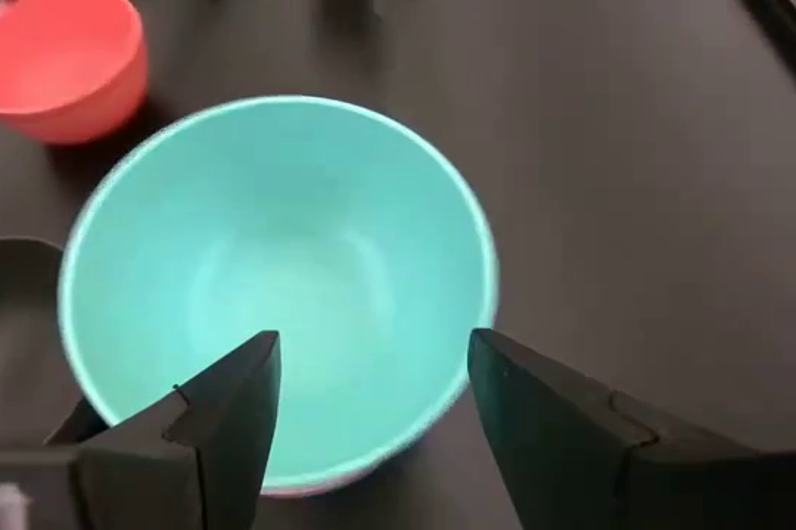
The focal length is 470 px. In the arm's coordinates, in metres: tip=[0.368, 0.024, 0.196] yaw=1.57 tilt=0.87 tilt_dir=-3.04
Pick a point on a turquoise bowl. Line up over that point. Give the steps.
Turquoise bowl: at (285, 220)
Spot straight below the gripper: (384, 417)
Gap right in the image ≈ -0.043 m
Gap up in the image ≈ 0.098 m
Image right, in the arm's axes = (cos(yaw), sin(yaw)) = (cos(1.57), sin(1.57)) = (0.001, 1.000)
Image up, in the arm's axes = (-sin(yaw), cos(yaw)) = (-1.000, 0.001)
Move = gap right · image right + gap up · image up = -0.043 · (0.001, 1.000) + 0.098 · (-1.000, 0.001) = (-0.098, -0.043) m
Goal = tip + move = (0.368, 0.024) + (-0.098, -0.043) = (0.270, -0.019) m
Distance to move = √((-0.098)² + (-0.043)²) = 0.107 m
Already lined up (within 0.02 m)? 0.107 ≥ 0.02, so no
